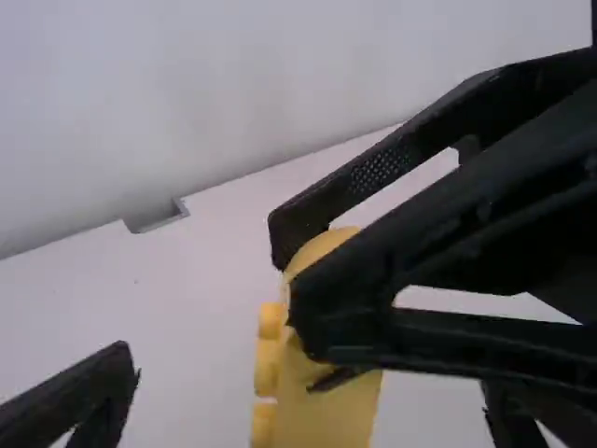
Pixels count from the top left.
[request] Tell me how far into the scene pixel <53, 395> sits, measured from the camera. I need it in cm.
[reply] 6.6 centimetres.
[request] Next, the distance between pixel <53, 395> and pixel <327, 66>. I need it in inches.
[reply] 19.4 inches.
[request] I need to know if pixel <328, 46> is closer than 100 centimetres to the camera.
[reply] Yes.
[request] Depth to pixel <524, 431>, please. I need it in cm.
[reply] 8.0 centimetres.
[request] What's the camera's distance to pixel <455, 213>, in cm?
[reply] 5.6 centimetres.
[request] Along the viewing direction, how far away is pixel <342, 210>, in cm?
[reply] 9.5 centimetres.
